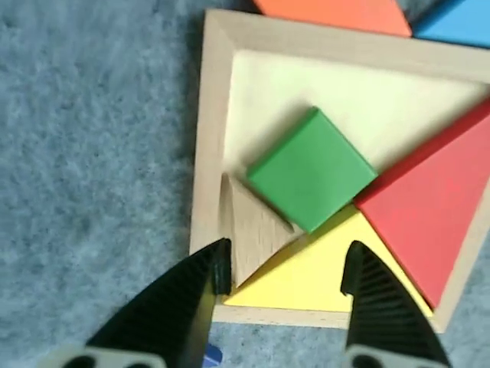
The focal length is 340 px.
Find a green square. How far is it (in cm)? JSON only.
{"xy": [314, 172], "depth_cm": 12.6}
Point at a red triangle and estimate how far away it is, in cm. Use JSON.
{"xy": [419, 206], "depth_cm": 13.5}
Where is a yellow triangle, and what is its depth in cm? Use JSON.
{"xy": [302, 277], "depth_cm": 14.4}
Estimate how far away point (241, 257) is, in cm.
14.0
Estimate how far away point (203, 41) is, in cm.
10.8
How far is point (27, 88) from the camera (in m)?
0.12
